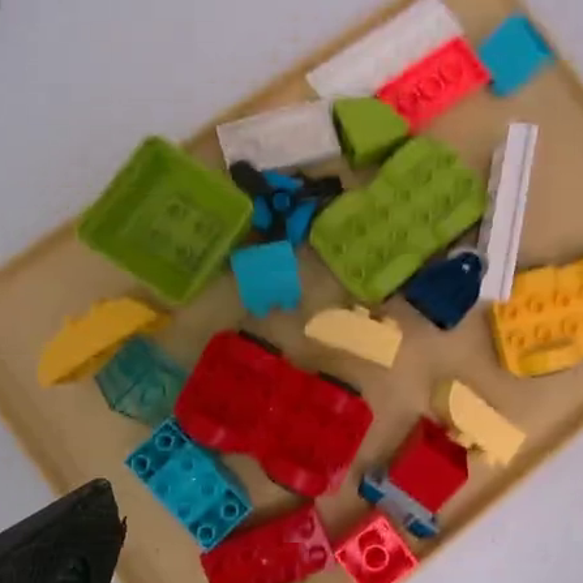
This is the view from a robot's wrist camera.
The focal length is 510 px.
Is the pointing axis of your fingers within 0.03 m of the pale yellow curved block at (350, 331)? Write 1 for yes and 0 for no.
0
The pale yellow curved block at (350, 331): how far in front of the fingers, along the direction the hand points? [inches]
Close to 6.4 in.
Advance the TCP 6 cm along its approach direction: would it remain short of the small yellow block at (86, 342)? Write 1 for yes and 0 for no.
1
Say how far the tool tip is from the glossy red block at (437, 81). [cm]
27.3 cm, roughly.
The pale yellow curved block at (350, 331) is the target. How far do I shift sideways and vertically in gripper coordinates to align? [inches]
Move 0.1 in to the left and 1.9 in down.
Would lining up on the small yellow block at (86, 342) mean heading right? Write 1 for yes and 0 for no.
0
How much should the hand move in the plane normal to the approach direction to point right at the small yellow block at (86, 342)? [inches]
To center the small yellow block at (86, 342) on the tool axis, the gripper moves 5.2 in to the left and 2.0 in down.
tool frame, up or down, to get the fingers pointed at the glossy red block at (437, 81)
To aim directly at the glossy red block at (437, 81), the end effector must shift, in its own frame, up.
